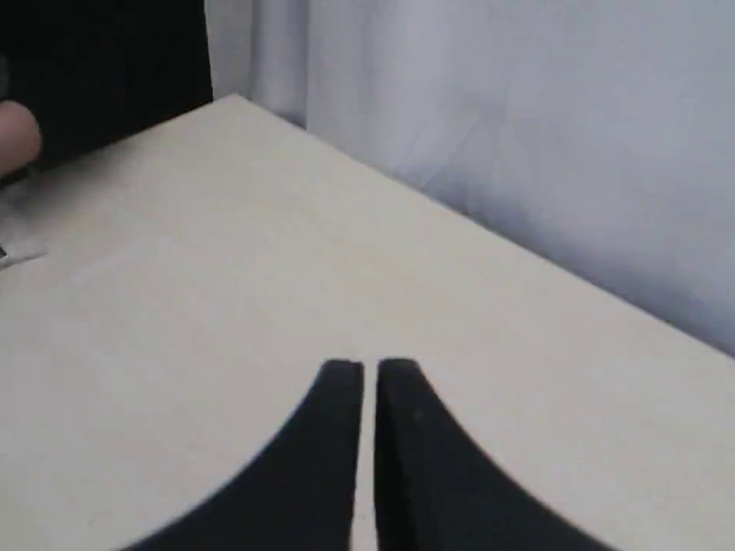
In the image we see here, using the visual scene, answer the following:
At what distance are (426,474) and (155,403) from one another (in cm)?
52.8

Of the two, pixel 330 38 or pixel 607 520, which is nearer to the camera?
pixel 607 520

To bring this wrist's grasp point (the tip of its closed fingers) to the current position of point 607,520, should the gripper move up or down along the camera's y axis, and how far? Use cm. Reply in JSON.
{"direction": "down", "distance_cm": 15.6}

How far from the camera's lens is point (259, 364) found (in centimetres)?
60.6

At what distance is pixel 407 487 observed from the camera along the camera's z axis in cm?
7.7

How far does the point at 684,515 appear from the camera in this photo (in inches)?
20.45

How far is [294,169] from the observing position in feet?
2.794

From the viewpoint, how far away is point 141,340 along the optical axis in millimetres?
620

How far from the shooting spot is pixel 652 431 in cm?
57.7

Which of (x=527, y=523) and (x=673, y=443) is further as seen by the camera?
(x=673, y=443)

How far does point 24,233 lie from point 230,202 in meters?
0.218

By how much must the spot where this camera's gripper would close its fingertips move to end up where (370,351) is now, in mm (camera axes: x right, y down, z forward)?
(2, 46, 503)

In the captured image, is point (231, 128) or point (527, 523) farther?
point (231, 128)

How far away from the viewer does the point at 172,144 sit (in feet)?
2.886

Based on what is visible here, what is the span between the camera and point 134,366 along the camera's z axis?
59.6cm

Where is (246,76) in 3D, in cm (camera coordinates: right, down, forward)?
(-17.7, -29.0, 99.1)

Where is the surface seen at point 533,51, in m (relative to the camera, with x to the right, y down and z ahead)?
(0.163, -0.220, 0.672)

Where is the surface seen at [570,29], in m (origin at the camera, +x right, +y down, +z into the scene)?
(0.188, -0.228, 0.633)

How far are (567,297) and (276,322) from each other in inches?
11.58

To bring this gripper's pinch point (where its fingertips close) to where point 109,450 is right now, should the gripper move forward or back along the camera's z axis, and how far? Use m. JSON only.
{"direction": "forward", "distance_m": 0.410}

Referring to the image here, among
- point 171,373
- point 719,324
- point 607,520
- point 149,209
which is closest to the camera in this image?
point 607,520

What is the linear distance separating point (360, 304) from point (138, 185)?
0.326 meters

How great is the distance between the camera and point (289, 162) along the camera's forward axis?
2.833 feet

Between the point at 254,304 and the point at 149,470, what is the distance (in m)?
0.192

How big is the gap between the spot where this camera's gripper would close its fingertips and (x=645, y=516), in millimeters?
472

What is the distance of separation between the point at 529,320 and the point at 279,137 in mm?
429

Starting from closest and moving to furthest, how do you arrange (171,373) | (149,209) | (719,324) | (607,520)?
(607,520) → (171,373) → (719,324) → (149,209)
